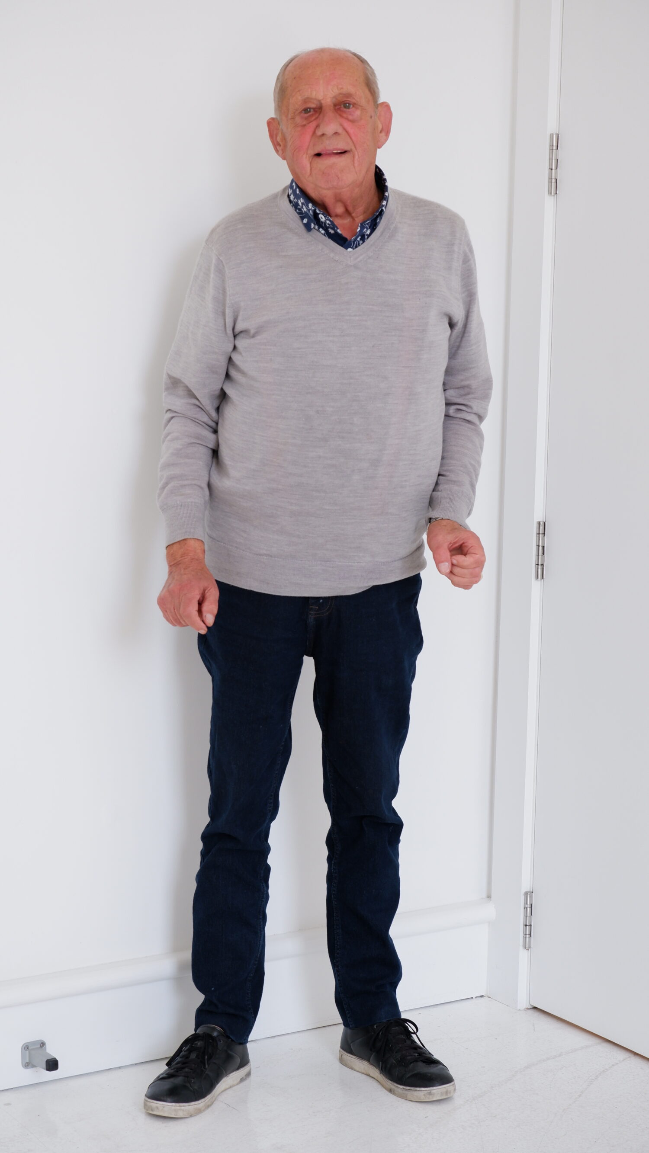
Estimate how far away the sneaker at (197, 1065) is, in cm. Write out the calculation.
Edges: (149, 1113), (234, 1041)
Physical size across the view ≈ 18.8 cm
Size in the image = √((234 − 149)² + (1113 − 1041)²) = 111 px
Focal length ≈ 2290 px
Depth = focal length × physical size / size in the image = 2290 × 18.8 / 111 = 387.9 cm
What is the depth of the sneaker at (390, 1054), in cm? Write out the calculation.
Edges: (343, 1028), (454, 1093)
Physical size across the view ≈ 22.1 cm
Size in the image = √((454 − 343)² + (1093 − 1028)²) = 129 px
Depth = focal length × physical size / size in the image = 2290 × 22.1 / 129 = 392.3 cm
